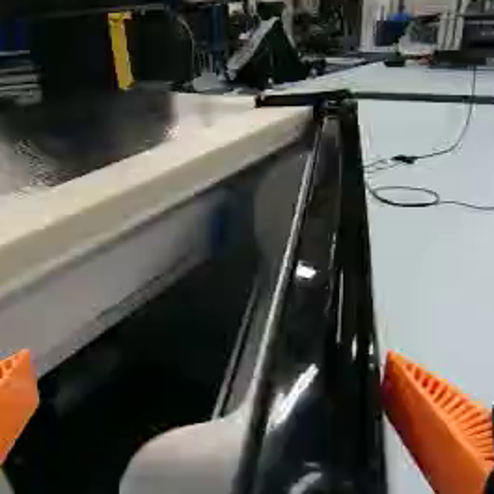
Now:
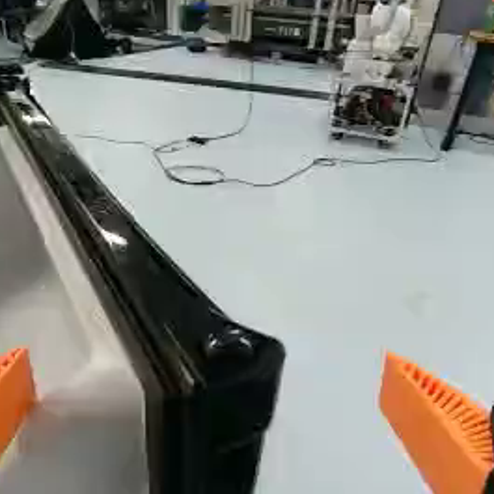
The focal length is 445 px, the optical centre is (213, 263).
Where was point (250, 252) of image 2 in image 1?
[481, 284]
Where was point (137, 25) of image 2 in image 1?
[330, 45]
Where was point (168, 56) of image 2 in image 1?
[365, 74]
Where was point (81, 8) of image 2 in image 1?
[281, 36]
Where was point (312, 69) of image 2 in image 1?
out of view
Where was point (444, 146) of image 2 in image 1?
out of view
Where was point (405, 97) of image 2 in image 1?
out of view
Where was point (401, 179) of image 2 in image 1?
out of view
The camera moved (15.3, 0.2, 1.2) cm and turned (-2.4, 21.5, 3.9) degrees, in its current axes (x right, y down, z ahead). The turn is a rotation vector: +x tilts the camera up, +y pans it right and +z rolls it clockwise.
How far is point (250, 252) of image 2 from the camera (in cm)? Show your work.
Same point in image 1: (481, 284)
Lens distortion: small
With the camera's turn undone = (481, 284) rotated by (2.4, -21.5, -3.9) degrees = (288, 253)
Disparity in x = 288 − 250 = 38 px
Pixels from centre = 288 − 213 = 75 px
Depth = (focal length × move right − pixels from centre × move ahead) ÷ disparity = (445 × 15.3 − 75 × 1.2) ÷ 38 = (6808.5 − 90) ÷ 38 = 6718.5 ÷ 38 = 176.8 cm
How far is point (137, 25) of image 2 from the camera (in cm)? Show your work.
Same point in image 1: (330, 45)
Lens distortion: small
With the camera's turn undone = (330, 45) rotated by (2.4, -21.5, -3.9) degrees = (145, 24)
Disparity in x = 145 − 137 = 8 px, too small to triangulate
Estimated depth ≈ 723.6 cm
